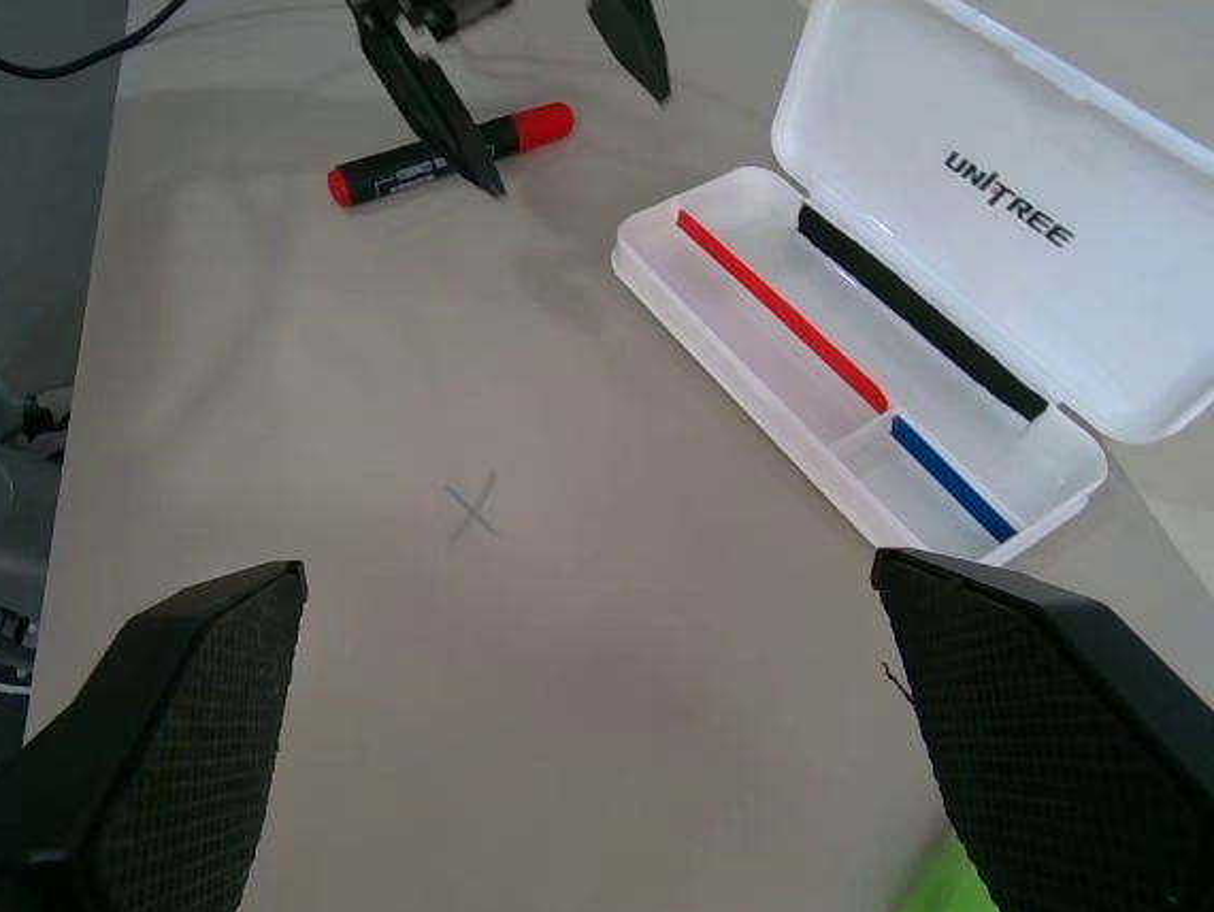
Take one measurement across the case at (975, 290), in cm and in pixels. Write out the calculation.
Actual size: about 19.3 cm
Edges: (776, 119), (1149, 440)
Apparent size = sqrt((1149 - 776)^2 + (440 - 119)^2) = 492 px
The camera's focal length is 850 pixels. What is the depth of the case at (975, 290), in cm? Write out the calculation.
Distance = focal length * actual size / apparent size = 850 * 19.3 / 492 = 33.3 cm
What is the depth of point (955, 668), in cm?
8.5
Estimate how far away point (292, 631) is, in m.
0.102
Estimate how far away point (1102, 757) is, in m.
0.064
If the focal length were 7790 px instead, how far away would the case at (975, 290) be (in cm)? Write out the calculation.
Distance = focal length * actual size / apparent size = 7790 * 19.3 / 492 = 305.6 cm
